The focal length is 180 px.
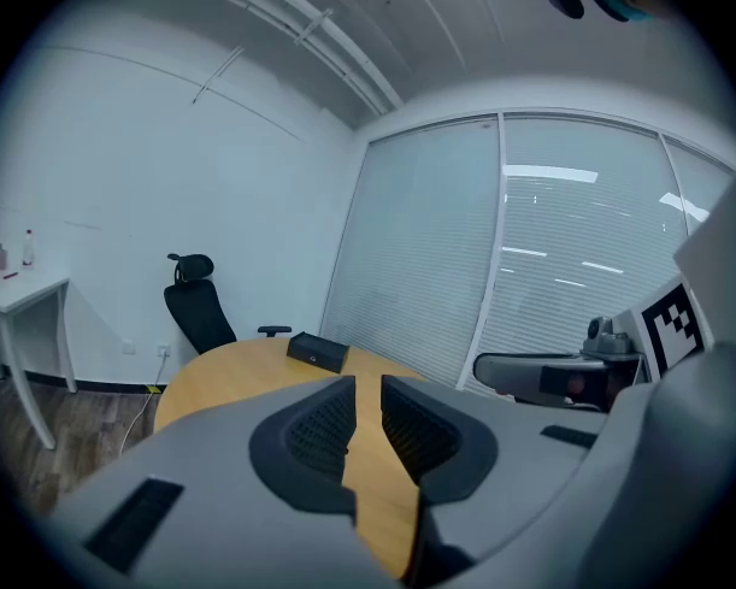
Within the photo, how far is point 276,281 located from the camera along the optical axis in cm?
148.3

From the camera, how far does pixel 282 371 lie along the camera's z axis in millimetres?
674

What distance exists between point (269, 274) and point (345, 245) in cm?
70.6

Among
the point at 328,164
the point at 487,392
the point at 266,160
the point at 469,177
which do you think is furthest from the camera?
the point at 328,164

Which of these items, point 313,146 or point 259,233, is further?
point 313,146

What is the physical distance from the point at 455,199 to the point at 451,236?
26.5cm

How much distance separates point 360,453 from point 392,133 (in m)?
2.185

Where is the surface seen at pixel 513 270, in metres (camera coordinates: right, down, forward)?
(0.757, -0.121, 0.789)

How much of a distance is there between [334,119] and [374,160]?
0.748 m

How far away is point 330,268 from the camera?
1.666m

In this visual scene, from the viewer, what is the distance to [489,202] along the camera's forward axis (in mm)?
884

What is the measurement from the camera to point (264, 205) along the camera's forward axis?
1.282 meters

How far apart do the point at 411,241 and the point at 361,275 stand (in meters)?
0.476

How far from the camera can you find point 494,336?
822 millimetres

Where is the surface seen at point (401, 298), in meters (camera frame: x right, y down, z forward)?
(0.226, 0.025, 1.204)

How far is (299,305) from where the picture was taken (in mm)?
1671

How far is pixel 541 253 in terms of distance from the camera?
0.702 metres

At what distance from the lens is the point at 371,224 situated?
143.9 centimetres

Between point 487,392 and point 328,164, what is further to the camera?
point 328,164

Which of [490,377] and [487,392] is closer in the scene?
[490,377]

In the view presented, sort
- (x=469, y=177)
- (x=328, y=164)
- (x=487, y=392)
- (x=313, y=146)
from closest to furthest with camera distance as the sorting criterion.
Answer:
(x=487, y=392) → (x=469, y=177) → (x=313, y=146) → (x=328, y=164)

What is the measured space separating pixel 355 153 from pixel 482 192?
1.438 m

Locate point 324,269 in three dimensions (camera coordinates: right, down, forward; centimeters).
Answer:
(-40.9, -23.7, 168.1)
